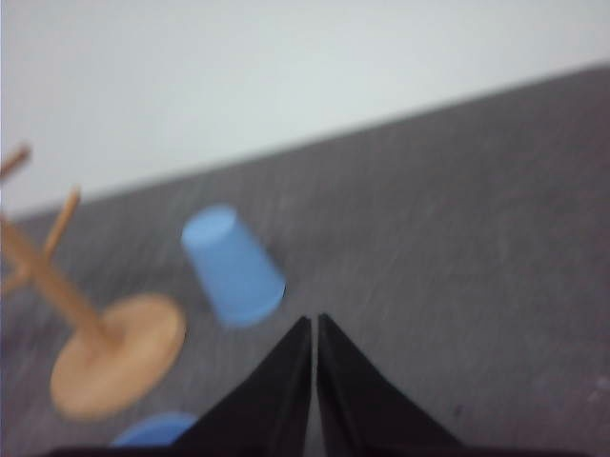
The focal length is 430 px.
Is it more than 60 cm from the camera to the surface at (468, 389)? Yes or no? No
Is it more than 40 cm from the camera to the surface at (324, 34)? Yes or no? Yes
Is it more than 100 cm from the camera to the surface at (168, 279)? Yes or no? No
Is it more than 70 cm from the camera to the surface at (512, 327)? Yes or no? No
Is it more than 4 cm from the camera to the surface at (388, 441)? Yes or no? Yes
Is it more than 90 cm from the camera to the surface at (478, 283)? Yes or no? No
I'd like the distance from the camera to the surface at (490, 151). The surface at (490, 151) lies at roughly 57.5 cm from the camera.
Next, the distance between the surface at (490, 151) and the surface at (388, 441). Straight-line distance, the surface at (490, 151) to the surface at (388, 441): 57.0 cm.
